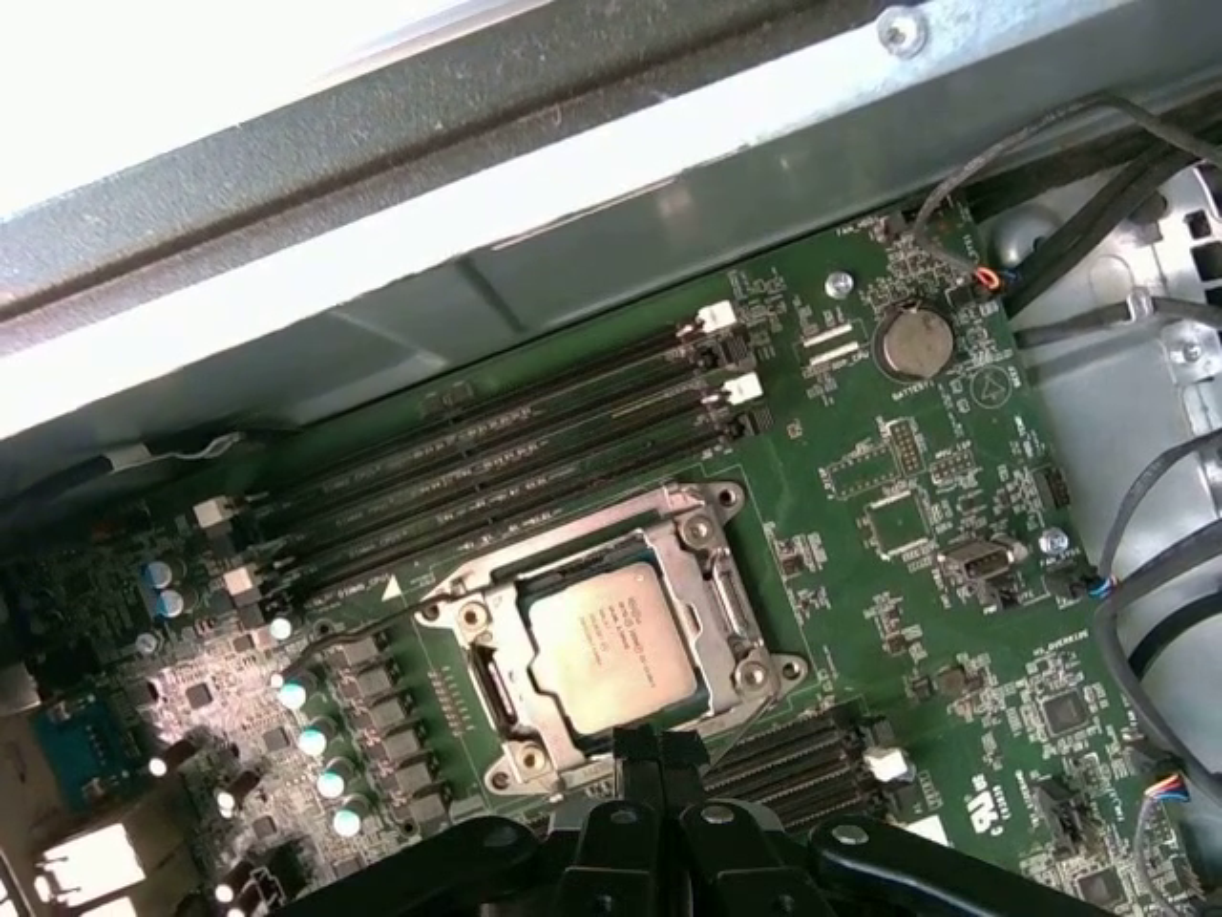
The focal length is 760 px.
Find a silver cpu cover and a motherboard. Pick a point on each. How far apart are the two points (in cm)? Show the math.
Silver cpu cover: pixel (587, 631), depth ≈ 21.7 cm
Motherboard: pixel (757, 511), depth ≈ 22.4 cm
Difference across the image ≈ 6.1 cm
Depth difference = 22.4 − 21.7 = 0.7 cm
Distance = √(difference across the image² + depth difference²) = √(6.1² + 0.7²) = 6.1 cm
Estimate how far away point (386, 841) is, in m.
0.229
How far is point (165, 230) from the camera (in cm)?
6.9
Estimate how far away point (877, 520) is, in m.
0.225
